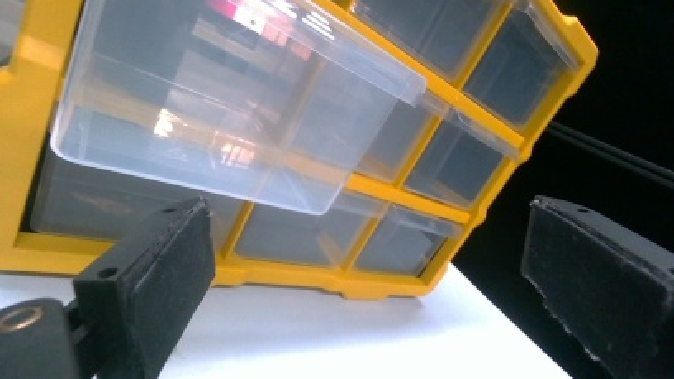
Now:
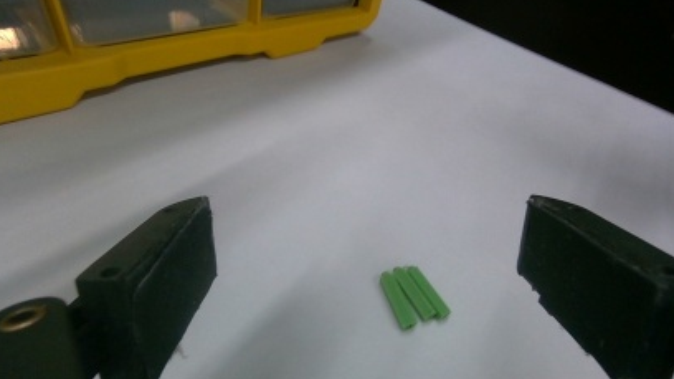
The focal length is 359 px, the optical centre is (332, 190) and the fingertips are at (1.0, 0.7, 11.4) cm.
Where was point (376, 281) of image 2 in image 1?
out of view
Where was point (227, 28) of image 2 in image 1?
[324, 269]
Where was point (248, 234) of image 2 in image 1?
out of view
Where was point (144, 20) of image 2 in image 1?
[278, 250]
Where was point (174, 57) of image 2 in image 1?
[282, 278]
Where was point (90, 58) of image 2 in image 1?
[232, 264]
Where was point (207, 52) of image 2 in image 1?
[304, 281]
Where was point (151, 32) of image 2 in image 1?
[277, 257]
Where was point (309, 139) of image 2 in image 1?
out of view
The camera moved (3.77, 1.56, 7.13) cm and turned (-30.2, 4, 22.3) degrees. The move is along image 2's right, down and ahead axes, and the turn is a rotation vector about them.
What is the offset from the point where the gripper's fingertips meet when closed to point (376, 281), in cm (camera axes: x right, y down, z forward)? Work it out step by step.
In image 1: out of view, so can't triangulate
Estimated depth ≈ 16.0 cm
Right of the camera = (x - centre x) · depth / focal length = (376 - 332) · 16.0 / 359 = 2.0 cm
Down from the camera = (y - centre y) · depth / focal length = (281 - 190) · 16.0 / 359 = 4.1 cm
From the fingertips = (right, down, depth) - fingertips = (2.0, 4.1, 16.0) - (1.0, 0.7, 11.4) = (1.0, 3.4, 4.6) cm
If I closed now, would that point be between the fingertips? no
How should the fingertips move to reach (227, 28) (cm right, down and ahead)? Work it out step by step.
In image 1: (324, 269)
Lens distortion: small
With the camera's turn undone = (324, 269) rotated by (30.2, -4, -22.3) degrees = (292, 82)
Parallax in x = 292 - 227 = 65 px
Pixels from centre = 292 - 332 = -40 px
Depth = (focal length · move right - pixels from centre · move ahead) / parallax = (359 · 3.77 - (-40) · 7.13) / 65 = (1353.43 - (-285.2)) / 65 = 1638.63 / 65 = 25.2 cm
Right of the camera = (x - centre x) · depth / focal length = (227 - 332) · 25.2 / 359 = -7.4 cm
Down from the camera = (y - centre y) · depth / focal length = (28 - 190) · 25.2 / 359 = -11.4 cm
From the fingertips = (right, down, depth) - fingertips = (-7.4, -11.4, 25.2) - (1.0, 0.7, 11.4) = (-8.4, -12.1, 13.8) cm
If I closed now, would that point be between the fingertips? no
